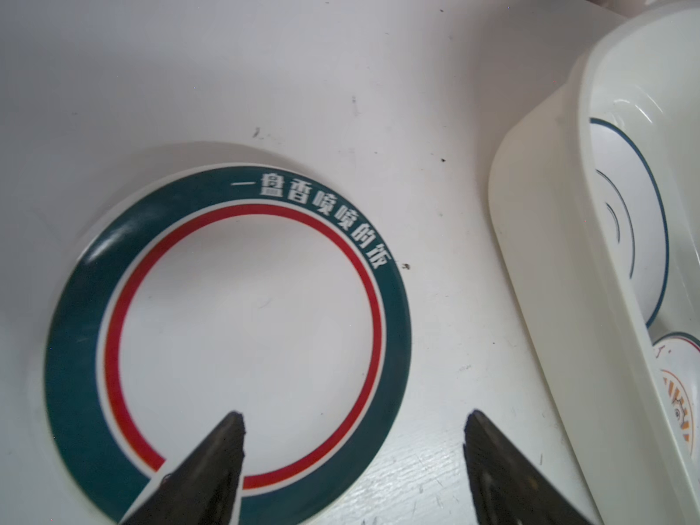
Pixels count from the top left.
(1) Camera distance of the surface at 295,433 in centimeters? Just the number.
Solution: 17.4
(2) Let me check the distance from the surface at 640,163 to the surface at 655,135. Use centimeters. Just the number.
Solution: 10.6
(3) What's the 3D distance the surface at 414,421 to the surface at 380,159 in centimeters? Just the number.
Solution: 17.2
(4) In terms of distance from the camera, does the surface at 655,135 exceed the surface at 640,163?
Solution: Yep.
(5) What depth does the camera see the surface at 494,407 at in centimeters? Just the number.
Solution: 22.9
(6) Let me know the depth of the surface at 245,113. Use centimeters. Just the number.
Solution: 17.7
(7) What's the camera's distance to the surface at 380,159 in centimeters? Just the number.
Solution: 20.8
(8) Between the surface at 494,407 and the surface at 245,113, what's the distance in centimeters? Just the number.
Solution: 26.2
